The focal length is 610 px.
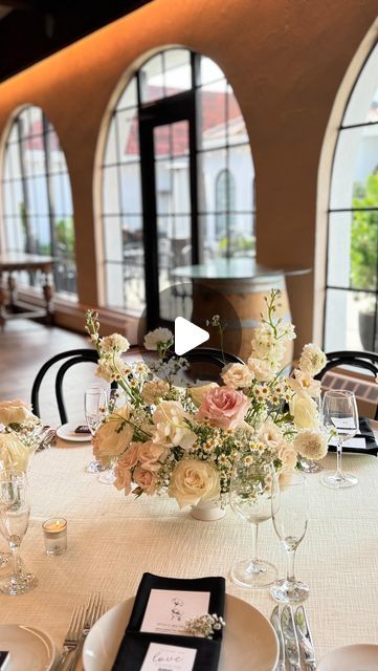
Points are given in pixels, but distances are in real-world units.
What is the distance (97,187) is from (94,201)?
0.17 metres

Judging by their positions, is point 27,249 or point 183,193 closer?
point 183,193

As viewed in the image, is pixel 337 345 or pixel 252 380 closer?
pixel 252 380

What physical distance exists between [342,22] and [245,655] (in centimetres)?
369

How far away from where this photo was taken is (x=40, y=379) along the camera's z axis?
2.41 m

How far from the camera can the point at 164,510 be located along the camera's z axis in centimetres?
148

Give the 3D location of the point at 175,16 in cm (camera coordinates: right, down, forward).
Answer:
(-12, -271, 514)

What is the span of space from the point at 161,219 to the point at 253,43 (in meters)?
2.30

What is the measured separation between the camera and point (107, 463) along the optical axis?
134cm

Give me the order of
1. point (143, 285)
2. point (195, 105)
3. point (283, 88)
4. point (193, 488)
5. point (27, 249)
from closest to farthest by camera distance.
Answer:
point (193, 488)
point (283, 88)
point (195, 105)
point (143, 285)
point (27, 249)

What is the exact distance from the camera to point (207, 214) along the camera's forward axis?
569cm

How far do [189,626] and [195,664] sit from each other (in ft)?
0.28

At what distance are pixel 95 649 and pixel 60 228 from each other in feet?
26.2

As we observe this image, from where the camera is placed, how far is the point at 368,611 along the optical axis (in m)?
1.08

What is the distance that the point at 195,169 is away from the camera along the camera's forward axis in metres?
5.61

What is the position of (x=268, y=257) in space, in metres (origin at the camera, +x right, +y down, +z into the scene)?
(0.59, -0.58, 4.50)

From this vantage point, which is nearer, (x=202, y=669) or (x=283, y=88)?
(x=202, y=669)

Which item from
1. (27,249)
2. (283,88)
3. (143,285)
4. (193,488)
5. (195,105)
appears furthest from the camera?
(27,249)

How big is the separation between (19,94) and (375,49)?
20.1ft

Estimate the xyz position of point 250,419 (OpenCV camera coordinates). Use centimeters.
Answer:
(13, 18, 129)

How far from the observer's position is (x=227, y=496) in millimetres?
1320

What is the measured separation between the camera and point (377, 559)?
124 cm

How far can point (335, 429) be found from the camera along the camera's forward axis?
4.88 ft
